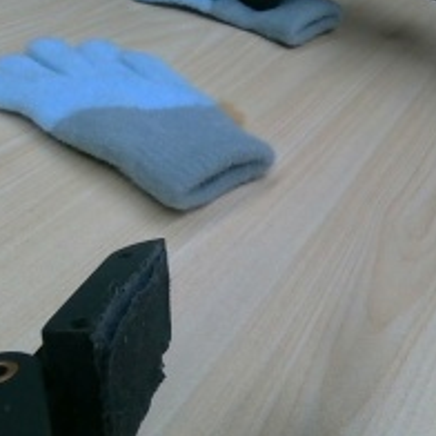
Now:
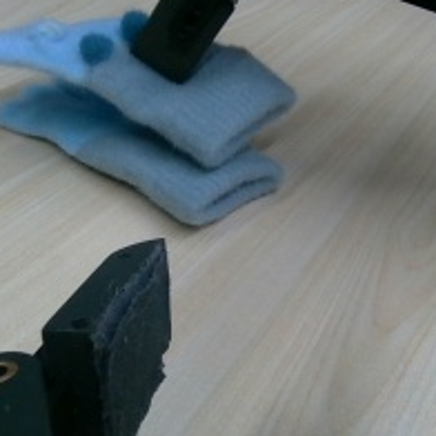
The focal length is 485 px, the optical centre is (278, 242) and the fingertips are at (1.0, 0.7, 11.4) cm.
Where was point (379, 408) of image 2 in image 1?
[374, 407]
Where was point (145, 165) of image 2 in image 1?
[128, 144]
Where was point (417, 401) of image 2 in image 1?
[413, 400]
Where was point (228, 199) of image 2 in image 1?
[215, 182]
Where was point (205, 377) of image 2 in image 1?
[190, 371]
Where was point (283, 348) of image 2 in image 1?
[273, 341]
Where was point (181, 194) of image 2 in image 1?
[165, 176]
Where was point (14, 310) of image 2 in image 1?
out of view
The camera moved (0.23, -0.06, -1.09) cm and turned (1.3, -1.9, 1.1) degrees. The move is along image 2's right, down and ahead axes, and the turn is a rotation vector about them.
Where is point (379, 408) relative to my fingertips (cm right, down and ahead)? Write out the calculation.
Same point in image 1: (374, 407)
Lens distortion: small
Without the rotation = (374, 407) rotated by (-1.3, 1.9, -1.1) degrees = (395, 419)
Disparity in x = 395 - 379 = 16 px
Pixels from centre = 395 - 278 = 117 px
Depth = (focal length · move right - pixels from centre · move ahead) / disparity = (485 · 0.23 - 117 · (-1.09)) / 16 = (111.55 - (-127.53)) / 16 = 239.08 / 16 = 14.9 cm
Right of the camera = (x - centre x) · depth / focal length = (379 - 278) · 14.9 / 485 = 3.1 cm
Down from the camera = (y - centre y) · depth / focal length = (408 - 242) · 14.9 / 485 = 5.1 cm
Offset = (right, down, depth) - fingertips = (3.1, 5.1, 14.9) - (1.0, 0.7, 11.4) = (2.1, 4.4, 3.5) cm
Would the fingertips close on that exact spot? no
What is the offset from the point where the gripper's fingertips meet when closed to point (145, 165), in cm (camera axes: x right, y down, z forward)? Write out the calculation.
Same point in image 1: (128, 144)
Lens distortion: small
Without the rotation = (128, 144) rotated by (-1.3, 1.9, -1.1) degrees = (144, 159)
Disparity in y = 159 - 165 = -6 px, too small to triangulate
Depth ≈ 19.4 cm
Right of the camera = (x - centre x) · depth / focal length = (145 - 278) · 19.4 / 485 = -5.3 cm
Down from the camera = (y - centre y) · depth / focal length = (165 - 242) · 19.4 / 485 = -3.1 cm
Offset = (right, down, depth) - fingertips = (-5.3, -3.1, 19.4) - (1.0, 0.7, 11.4) = (-6.3, -3.8, 8.0) cm
Would the fingertips close on that exact spot? no
